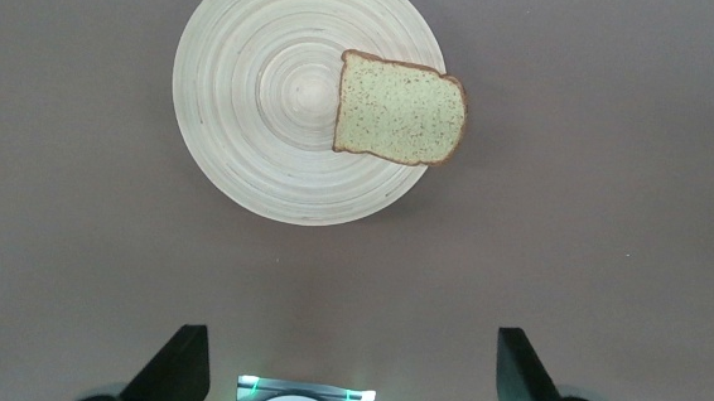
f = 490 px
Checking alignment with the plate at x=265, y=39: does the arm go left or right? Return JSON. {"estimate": "left"}
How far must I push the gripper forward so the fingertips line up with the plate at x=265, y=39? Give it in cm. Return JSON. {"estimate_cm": 38.5}
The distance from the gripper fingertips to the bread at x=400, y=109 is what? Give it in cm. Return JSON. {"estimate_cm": 38.1}
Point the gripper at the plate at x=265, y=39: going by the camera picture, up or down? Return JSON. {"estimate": "up"}
